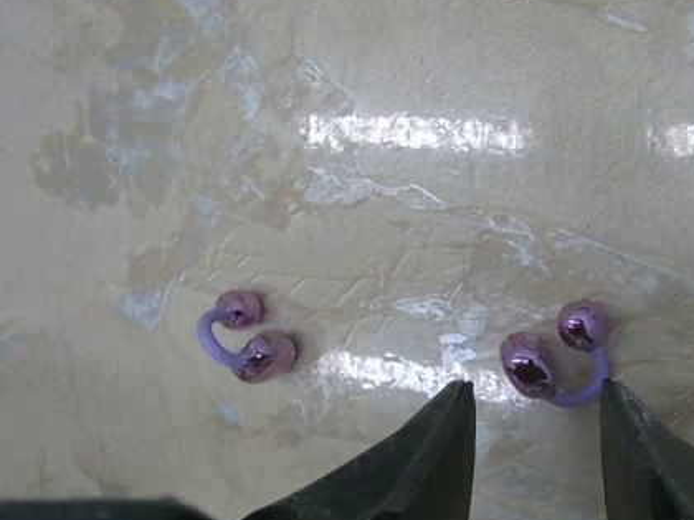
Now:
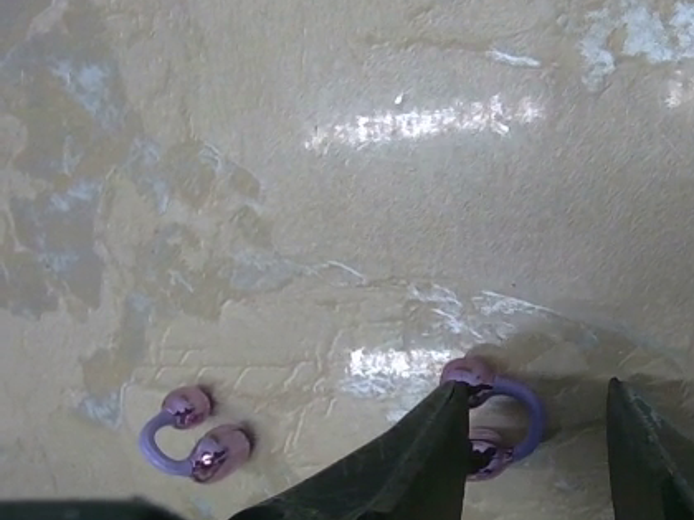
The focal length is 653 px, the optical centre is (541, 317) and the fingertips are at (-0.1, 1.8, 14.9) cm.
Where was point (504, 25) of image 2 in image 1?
out of view
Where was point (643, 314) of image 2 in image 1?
out of view
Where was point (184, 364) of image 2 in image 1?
[240, 269]
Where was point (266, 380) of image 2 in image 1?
[323, 293]
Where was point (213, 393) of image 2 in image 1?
[265, 301]
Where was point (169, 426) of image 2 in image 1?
[221, 323]
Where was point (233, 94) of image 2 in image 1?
[345, 19]
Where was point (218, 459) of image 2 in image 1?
[265, 361]
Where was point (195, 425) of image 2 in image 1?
[243, 328]
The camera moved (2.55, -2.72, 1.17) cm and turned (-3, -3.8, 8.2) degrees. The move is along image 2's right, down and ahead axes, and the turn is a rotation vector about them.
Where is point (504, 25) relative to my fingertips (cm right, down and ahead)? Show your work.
In image 1: out of view, so can't triangulate
Depth ≈ 14.3 cm
Right of the camera = (x − centre x) × depth ÷ focal length = (504 − 541) × 14.3 ÷ 653 = -0.8 cm
Down from the camera = (y − centre y) × depth ÷ focal length = (25 − 317) × 14.3 ÷ 653 = -6.4 cm
From the fingertips = (right, down, depth) − fingertips = (-0.8, -6.4, 14.3) − (-0.1, 1.8, 14.9) = (-0.7, -8.2, -0.6) cm
Between the fingers? no
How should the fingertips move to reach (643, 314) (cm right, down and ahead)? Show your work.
In image 1: out of view, so can't triangulate
Depth ≈ 14.7 cm
Right of the camera = (x − centre x) × depth ÷ focal length = (643 − 541) × 14.7 ÷ 653 = 2.3 cm
Down from the camera = (y − centre y) × depth ÷ focal length = (314 − 317) × 14.7 ÷ 653 = -0.1 cm
From the fingertips = (right, down, depth) − fingertips = (2.3, -0.1, 14.7) − (-0.1, 1.8, 14.9) = (2.4, -1.9, -0.2) cm
Between the fingers? maybe
